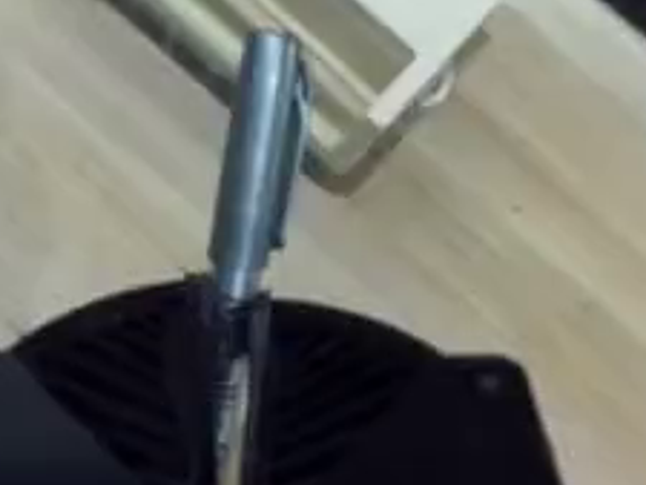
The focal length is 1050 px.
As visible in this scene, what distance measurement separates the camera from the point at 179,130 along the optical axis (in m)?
0.464

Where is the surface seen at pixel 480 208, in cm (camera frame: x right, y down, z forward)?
(7.2, -1.6, 49.7)

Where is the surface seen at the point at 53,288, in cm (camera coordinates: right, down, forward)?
(-11.3, 1.9, 43.0)

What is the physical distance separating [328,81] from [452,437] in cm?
28.8

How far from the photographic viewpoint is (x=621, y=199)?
20.49 inches

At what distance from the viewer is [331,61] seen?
1.392 ft

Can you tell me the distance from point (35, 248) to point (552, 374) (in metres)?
0.236

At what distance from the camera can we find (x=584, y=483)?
478mm

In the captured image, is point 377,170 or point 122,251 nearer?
point 122,251

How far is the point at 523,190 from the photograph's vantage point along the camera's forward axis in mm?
506

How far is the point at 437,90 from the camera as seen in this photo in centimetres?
48.4

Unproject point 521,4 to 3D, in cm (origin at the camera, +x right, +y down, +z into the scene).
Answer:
(9.7, -11.9, 53.2)

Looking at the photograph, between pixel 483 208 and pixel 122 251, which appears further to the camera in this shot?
pixel 483 208

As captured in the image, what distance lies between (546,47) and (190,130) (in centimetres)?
18.7

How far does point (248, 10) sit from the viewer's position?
0.429m

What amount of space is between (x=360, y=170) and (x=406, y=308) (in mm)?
66

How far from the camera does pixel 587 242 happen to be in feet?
1.670

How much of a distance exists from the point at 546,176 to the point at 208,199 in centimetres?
16.5

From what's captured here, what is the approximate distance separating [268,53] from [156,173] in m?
0.272

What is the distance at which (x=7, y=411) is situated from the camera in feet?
0.502
